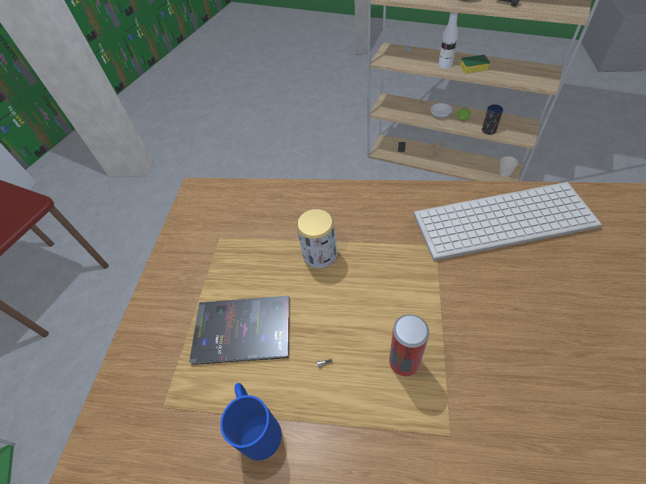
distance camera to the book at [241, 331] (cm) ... 74.6
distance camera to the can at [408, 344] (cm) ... 57.7
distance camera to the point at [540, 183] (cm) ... 92.1
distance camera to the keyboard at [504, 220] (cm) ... 84.2
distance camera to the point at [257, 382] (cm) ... 69.6
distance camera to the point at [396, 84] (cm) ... 265.7
